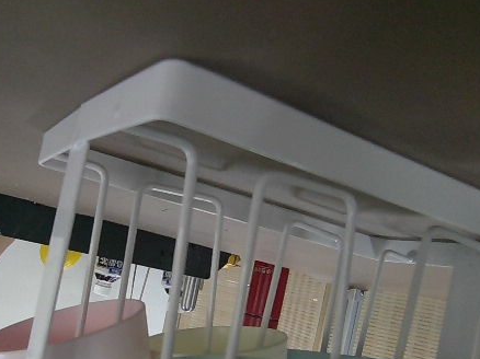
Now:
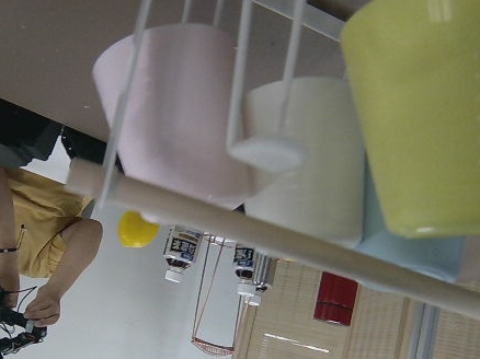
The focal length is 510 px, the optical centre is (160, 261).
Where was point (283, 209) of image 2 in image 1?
out of view
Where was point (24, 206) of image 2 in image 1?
out of view
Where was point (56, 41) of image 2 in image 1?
out of view
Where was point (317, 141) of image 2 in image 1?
out of view
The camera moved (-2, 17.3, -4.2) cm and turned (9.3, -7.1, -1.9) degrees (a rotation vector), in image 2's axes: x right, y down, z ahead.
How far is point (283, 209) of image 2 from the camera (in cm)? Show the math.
Match in image 1: out of view, so can't triangulate
Depth by eye ≈ 25.5 cm
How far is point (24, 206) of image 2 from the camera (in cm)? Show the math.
Match in image 1: out of view, so can't triangulate
Depth by eye ≈ 149.2 cm
